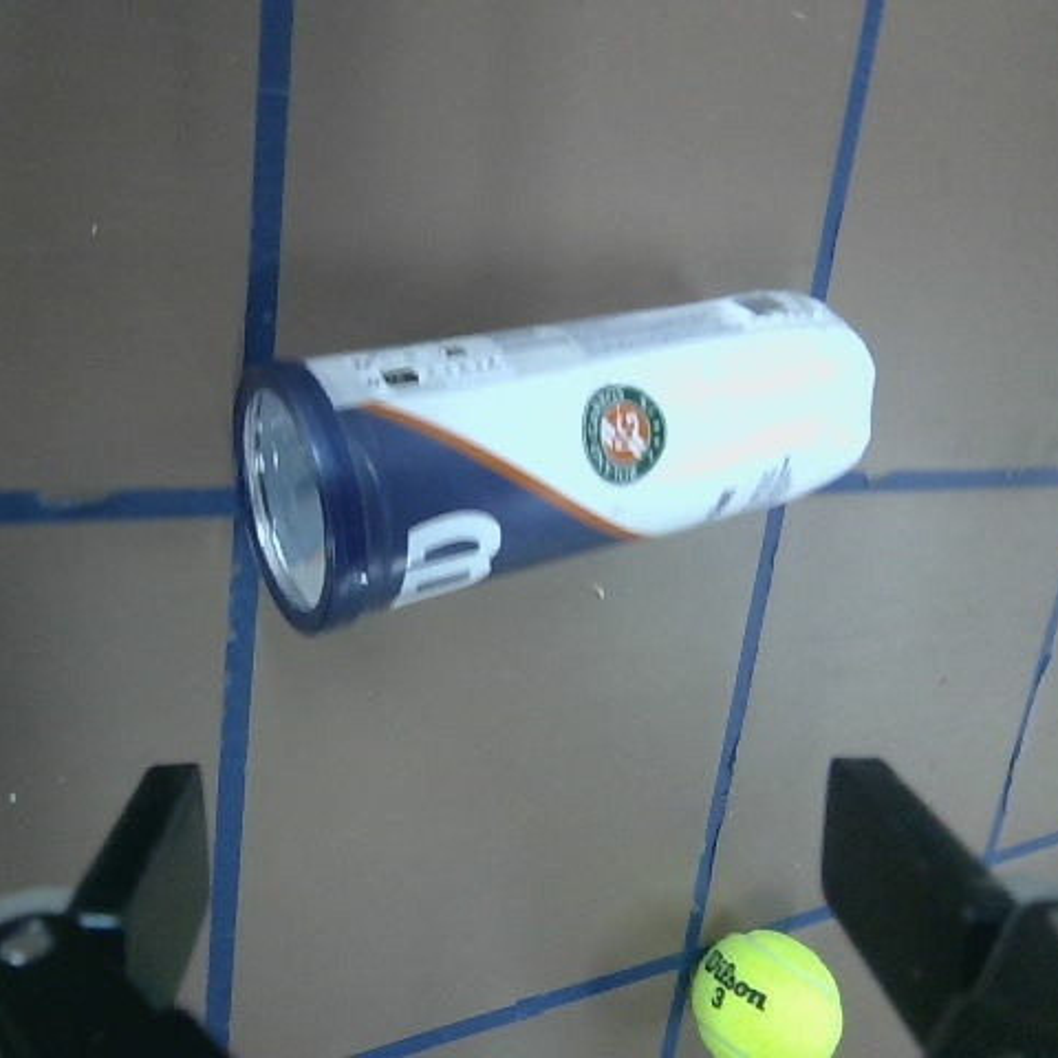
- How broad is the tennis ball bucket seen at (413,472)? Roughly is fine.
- 7 centimeters.
